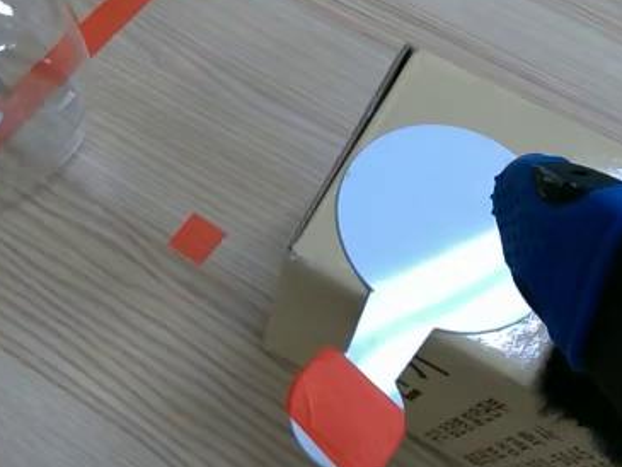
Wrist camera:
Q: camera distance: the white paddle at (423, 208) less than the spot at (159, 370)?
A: yes
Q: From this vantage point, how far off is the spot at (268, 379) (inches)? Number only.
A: 11.2
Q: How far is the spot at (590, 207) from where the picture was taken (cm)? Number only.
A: 9.1
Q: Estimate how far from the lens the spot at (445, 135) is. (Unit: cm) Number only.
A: 21.7
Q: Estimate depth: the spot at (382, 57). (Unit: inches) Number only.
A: 14.4
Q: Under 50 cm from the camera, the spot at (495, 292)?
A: yes
